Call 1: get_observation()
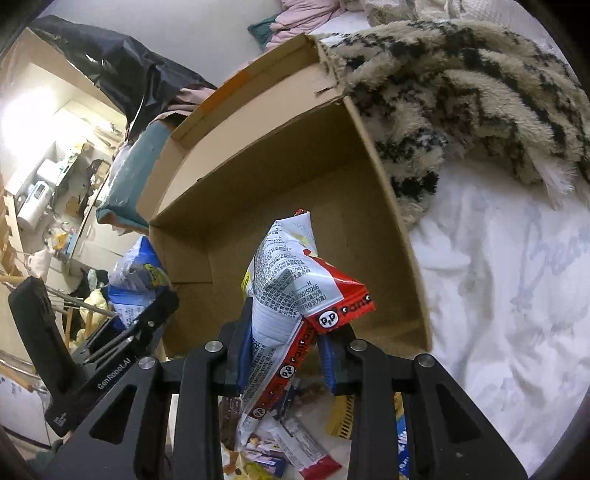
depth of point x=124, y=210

~47.6 cm

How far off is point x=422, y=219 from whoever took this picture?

~20.2 cm

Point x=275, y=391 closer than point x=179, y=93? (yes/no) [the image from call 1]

Yes

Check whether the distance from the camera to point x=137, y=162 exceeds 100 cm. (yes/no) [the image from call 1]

No

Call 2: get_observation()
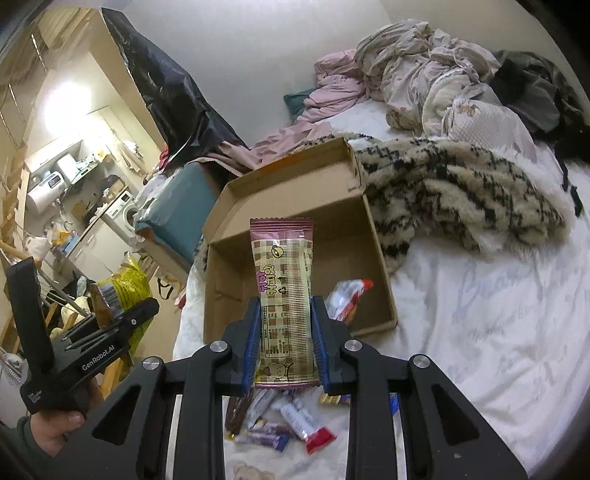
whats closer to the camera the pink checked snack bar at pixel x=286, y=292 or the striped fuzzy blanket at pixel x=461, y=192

The pink checked snack bar

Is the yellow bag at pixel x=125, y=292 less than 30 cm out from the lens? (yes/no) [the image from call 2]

Yes

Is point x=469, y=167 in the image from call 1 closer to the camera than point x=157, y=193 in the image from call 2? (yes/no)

Yes

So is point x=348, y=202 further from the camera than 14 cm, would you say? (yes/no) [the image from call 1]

Yes

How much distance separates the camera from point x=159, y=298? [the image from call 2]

~161.2 cm

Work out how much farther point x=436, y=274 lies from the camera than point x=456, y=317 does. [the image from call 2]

~5.5 cm

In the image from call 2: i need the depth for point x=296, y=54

~114.3 cm

